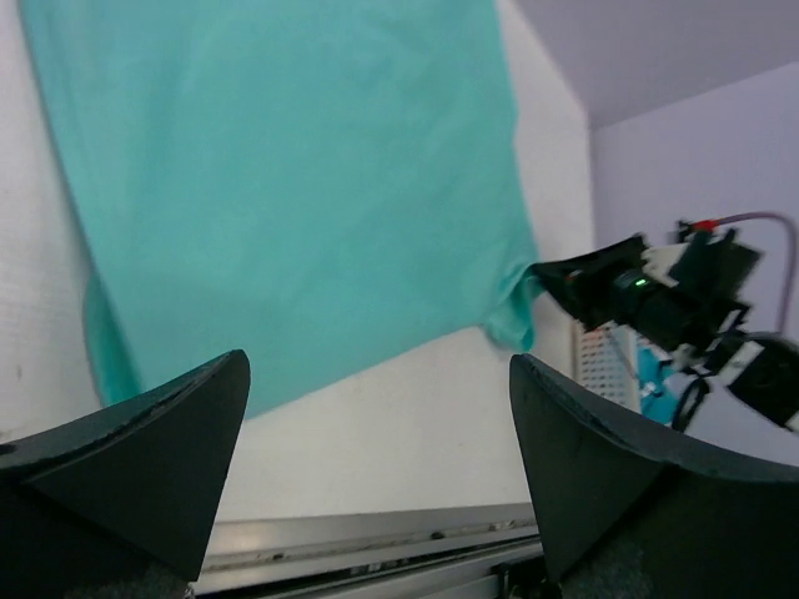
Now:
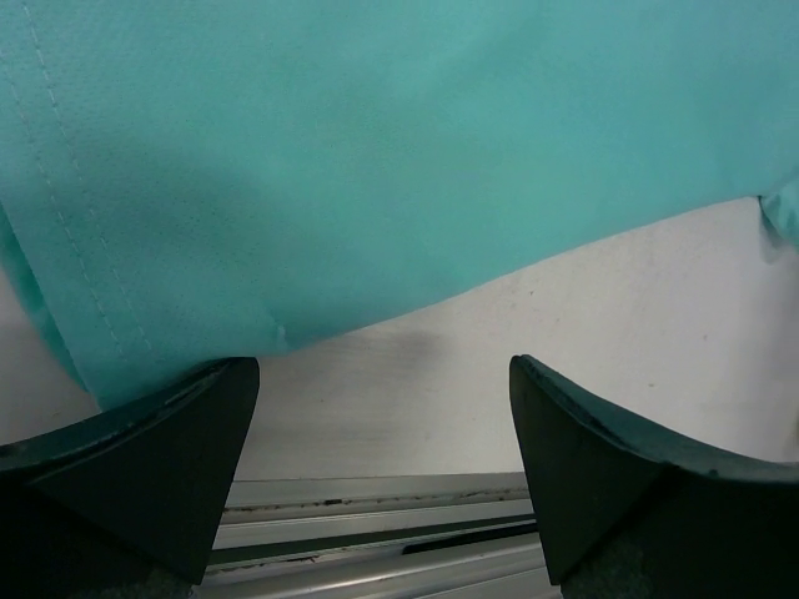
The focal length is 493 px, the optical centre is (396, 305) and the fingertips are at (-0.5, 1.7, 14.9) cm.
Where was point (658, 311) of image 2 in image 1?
[447, 396]
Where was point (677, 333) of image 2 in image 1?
[464, 409]
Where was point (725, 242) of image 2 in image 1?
[471, 352]
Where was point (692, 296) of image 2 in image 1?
[464, 385]
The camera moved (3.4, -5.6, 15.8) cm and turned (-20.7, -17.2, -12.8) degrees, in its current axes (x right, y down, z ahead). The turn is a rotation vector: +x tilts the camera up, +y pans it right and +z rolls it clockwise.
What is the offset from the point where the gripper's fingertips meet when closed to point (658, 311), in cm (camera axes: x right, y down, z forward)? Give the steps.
Same point in image 1: (447, 396)
Lens distortion: small
Corrected for the turn = (447, 396) rotated by (20.7, 17.2, 12.8) degrees = (603, 244)
Disparity in y = 244 − 311 = -67 px
Pixels from centre = 244 − 305 = -61 px
Depth = (focal length × move down − pixels from centre × move ahead) ÷ disparity = (493 × (-5.6) − (-61) × 15.8) ÷ (-67) = (-2760.8 − (-963.8)) ÷ (-67) = -1797 ÷ (-67) = 26.8 cm
Right of the camera = (x − centre x) × depth ÷ focal length = (658 − 396) × 26.8 ÷ 493 = 14.2 cm
Down from the camera = (y − centre y) × depth ÷ focal length = (311 − 305) × 26.8 ÷ 493 = 0.3 cm
From the fingertips = (right, down, depth) − fingertips = (14.2, 0.3, 26.8) − (-0.5, 1.7, 14.9) = (14.7, -1.4, 11.9) cm
Is that point where the fingertips would close? no
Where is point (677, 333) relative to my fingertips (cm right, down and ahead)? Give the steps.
Same point in image 1: (464, 409)
Lens distortion: small
Corrected for the turn = (464, 409) rotated by (20.7, 17.2, 12.8) degrees = (617, 261)
Disparity in y = 261 − 333 = -72 px
Pixels from centre = 261 − 305 = -44 px
Depth = (focal length × move down − pixels from centre × move ahead) ÷ disparity = (493 × (-5.6) − (-44) × 15.8) ÷ (-72) = (-2760.8 − (-695.2)) ÷ (-72) = -2065.6 ÷ (-72) = 28.7 cm
Right of the camera ≈ 16.6 cm
Down from the camera ≈ 1.7 cm
From the fingertips = (right, down, depth) − fingertips = (16.6, 1.7, 28.7) − (-0.5, 1.7, 14.9) = (17.1, 0.0, 13.8) cm
Is that point where the fingertips would close? no
